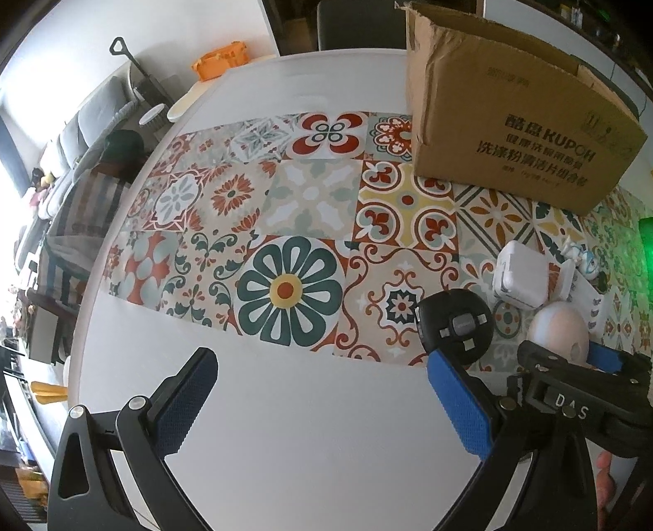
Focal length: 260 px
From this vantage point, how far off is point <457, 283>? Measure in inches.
7 inches
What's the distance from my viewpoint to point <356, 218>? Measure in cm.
22 centimetres
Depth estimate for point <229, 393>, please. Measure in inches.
7 inches
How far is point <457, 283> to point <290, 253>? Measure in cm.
14 centimetres
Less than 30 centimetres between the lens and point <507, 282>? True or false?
true
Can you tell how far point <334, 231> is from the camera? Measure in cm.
22 centimetres
